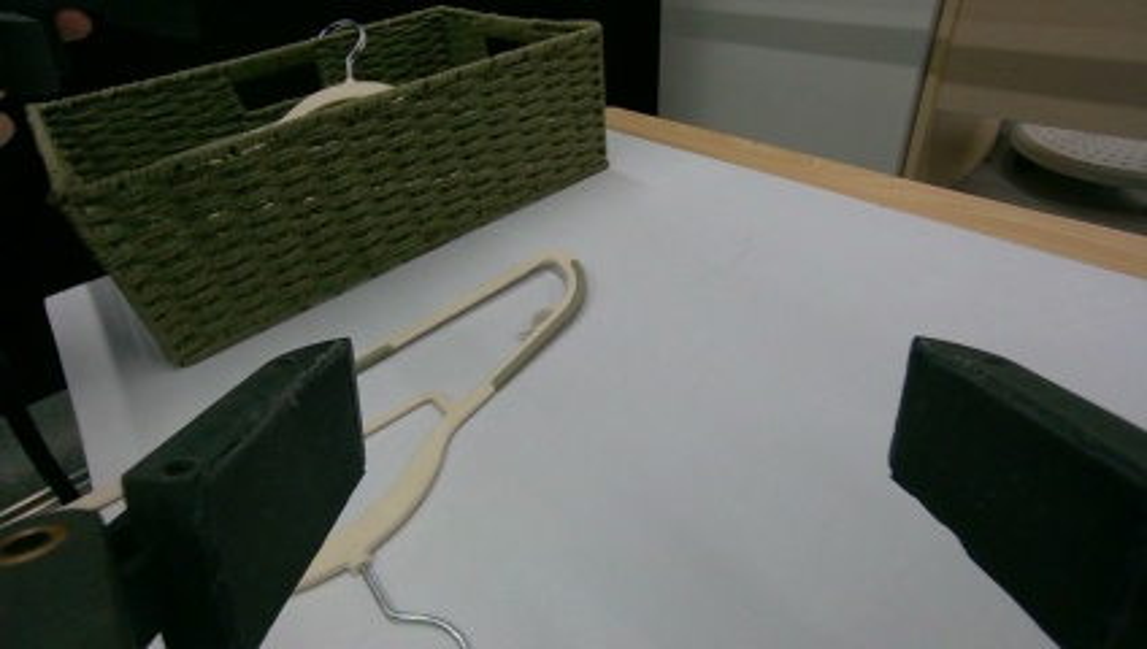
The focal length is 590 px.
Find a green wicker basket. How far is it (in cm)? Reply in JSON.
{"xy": [242, 212], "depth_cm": 35.6}
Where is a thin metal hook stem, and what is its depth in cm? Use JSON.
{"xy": [412, 617], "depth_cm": 22.5}
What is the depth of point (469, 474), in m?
0.277
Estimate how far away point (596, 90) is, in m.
0.491
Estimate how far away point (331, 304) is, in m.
0.409
